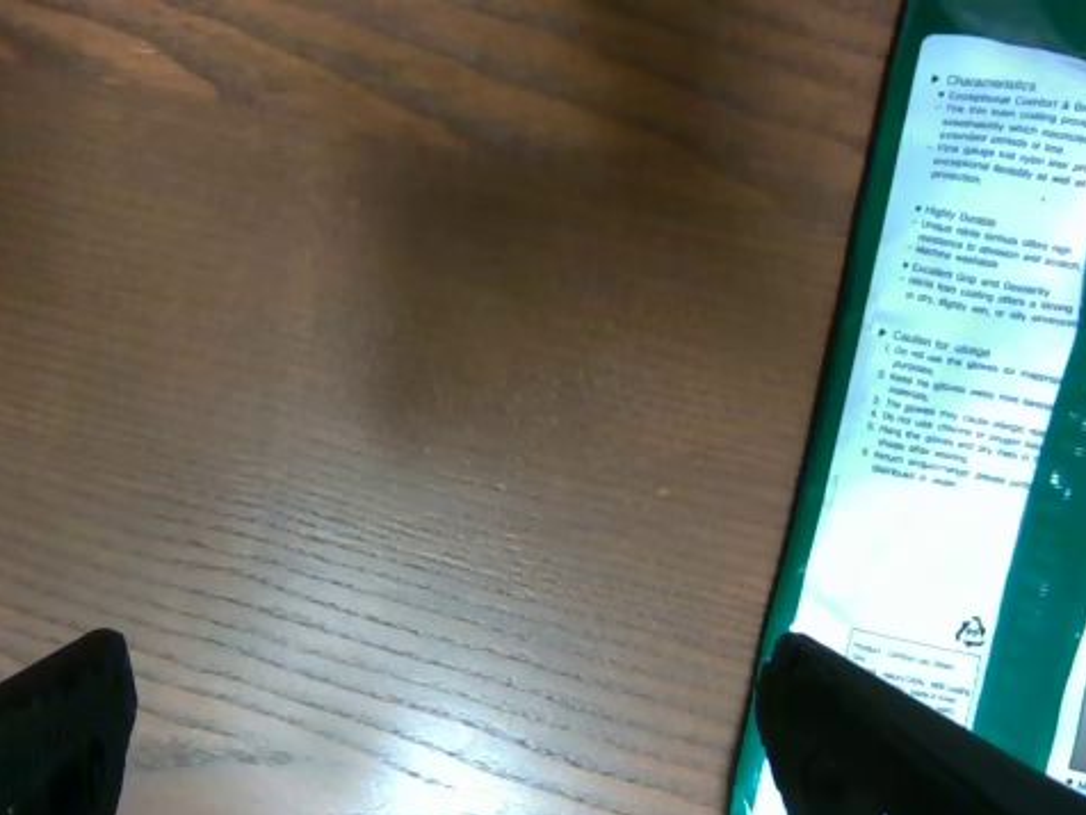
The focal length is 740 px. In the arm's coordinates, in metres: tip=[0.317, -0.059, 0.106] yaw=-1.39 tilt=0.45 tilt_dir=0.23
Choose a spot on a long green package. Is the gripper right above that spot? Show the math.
Long green package: pixel (973, 569)
Going straight down, the gripper lands at: (443, 530)
Gap right in the image ≈ 0.137 m
Gap up in the image ≈ -0.006 m
Image right, in the arm's axes = (cos(yaw), sin(yaw)) = (cos(-1.39), sin(-1.39)) = (0.180, -0.984)
Image up, in the arm's axes = (-sin(yaw), cos(yaw)) = (0.984, 0.180)
Move = gap right × image right + gap up × image up = 0.137 × (0.180, -0.984) + (-0.006) × (0.984, 0.180) = (0.019, -0.136) m
Goal = tip + move = (0.317, -0.059) + (0.019, -0.136) = (0.336, -0.195) m
Distance to move = √(0.019² + (-0.136)²) = 0.137 m
Lined up (within 0.02 m)? 0.137 ≥ 0.02, so no
